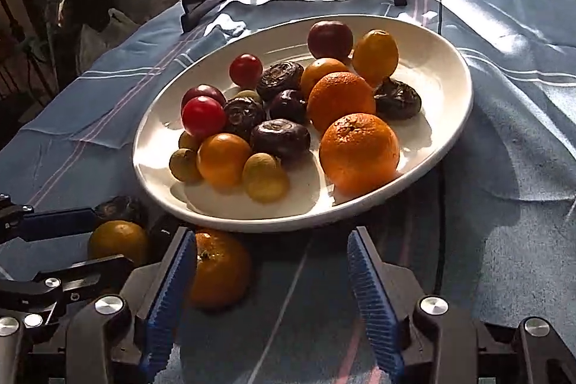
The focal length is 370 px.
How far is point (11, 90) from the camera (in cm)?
226.5
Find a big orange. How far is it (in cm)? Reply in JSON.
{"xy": [358, 153], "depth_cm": 18.6}
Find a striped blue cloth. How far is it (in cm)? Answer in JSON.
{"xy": [562, 246], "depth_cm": 14.1}
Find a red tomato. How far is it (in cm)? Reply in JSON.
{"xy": [204, 115], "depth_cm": 24.3}
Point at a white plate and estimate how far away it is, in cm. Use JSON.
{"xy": [434, 67], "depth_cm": 26.2}
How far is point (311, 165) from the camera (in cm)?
23.8
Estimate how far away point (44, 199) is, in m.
0.307
